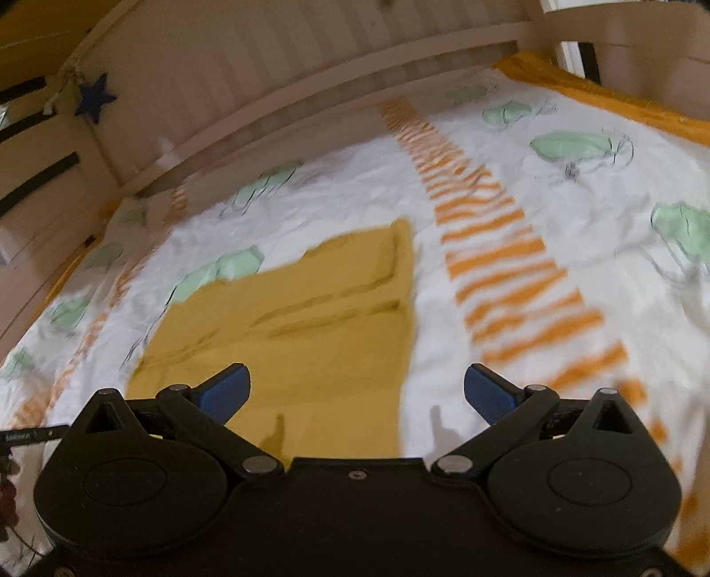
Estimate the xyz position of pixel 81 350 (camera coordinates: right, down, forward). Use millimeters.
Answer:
(-629, 135, 543)

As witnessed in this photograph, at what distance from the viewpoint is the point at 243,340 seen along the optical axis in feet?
1.085

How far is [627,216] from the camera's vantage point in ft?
0.800

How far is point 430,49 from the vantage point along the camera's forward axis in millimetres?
853

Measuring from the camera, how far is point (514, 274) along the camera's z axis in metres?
0.259

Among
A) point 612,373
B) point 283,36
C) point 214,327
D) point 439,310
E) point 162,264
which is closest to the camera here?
point 612,373

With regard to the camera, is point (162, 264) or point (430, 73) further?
point (430, 73)

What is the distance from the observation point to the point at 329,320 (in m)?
0.304

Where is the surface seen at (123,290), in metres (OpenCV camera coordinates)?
(-0.614, -0.002, 0.702)

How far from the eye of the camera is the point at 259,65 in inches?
37.18

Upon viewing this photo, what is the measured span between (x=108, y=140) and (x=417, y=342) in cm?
161.8

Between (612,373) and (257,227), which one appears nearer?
(612,373)

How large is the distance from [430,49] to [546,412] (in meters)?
1.148

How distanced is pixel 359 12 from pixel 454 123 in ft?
2.074

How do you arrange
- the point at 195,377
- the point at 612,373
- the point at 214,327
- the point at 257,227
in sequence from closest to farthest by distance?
the point at 612,373, the point at 195,377, the point at 214,327, the point at 257,227

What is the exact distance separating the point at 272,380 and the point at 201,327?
19.3 centimetres

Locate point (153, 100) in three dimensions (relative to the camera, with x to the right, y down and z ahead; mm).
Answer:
(-842, -778, 988)

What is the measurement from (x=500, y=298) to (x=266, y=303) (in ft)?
0.829

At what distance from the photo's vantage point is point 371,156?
64.5 cm

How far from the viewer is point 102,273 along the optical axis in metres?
0.785

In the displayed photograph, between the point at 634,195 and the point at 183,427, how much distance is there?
0.422m

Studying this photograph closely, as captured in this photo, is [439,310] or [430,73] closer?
[439,310]

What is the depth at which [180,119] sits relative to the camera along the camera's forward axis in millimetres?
1053
